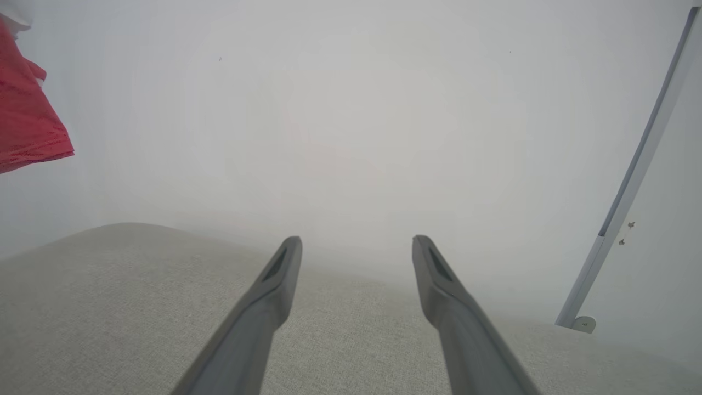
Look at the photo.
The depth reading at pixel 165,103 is 63.7 cm.
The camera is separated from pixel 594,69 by 38.7 cm.
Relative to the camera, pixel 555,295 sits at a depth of 51.2 cm.
